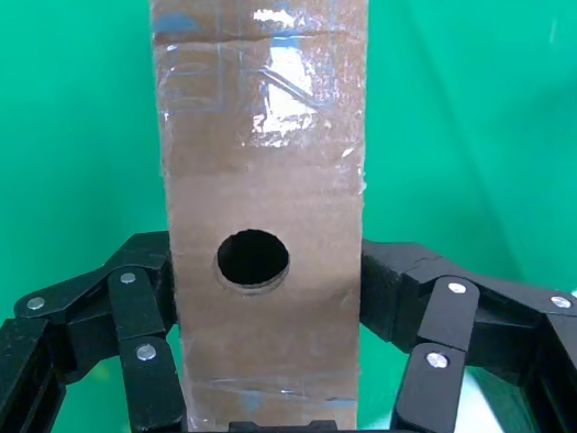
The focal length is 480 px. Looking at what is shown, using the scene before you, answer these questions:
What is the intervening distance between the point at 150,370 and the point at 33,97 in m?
0.428

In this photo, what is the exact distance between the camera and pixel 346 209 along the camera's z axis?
129 millimetres

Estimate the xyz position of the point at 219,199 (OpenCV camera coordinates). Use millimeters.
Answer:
(-18, -4, 123)

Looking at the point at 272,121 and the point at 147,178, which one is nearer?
the point at 272,121

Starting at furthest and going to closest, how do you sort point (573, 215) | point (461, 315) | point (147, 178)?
point (573, 215) → point (147, 178) → point (461, 315)

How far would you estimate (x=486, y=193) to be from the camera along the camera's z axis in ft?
2.007

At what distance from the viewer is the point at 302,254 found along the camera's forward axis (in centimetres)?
13.0

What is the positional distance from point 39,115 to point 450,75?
45.4cm

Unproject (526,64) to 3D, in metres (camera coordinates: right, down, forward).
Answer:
(0.284, -0.184, 0.612)

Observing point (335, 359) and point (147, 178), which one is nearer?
point (335, 359)

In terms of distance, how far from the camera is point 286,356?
13.7cm

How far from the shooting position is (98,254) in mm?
463

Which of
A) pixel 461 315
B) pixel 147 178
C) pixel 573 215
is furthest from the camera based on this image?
pixel 573 215

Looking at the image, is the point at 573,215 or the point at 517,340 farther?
the point at 573,215

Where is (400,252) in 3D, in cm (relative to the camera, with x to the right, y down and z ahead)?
(3.1, 1.0, 14.2)

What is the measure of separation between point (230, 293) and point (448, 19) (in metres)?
0.542

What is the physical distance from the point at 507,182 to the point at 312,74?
564mm

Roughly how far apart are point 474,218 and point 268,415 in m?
0.525

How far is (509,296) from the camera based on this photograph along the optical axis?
0.121 meters

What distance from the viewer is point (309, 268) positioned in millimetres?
131

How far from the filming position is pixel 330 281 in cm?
13.3

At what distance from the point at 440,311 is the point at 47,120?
1.422 feet

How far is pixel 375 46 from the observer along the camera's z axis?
0.541 m
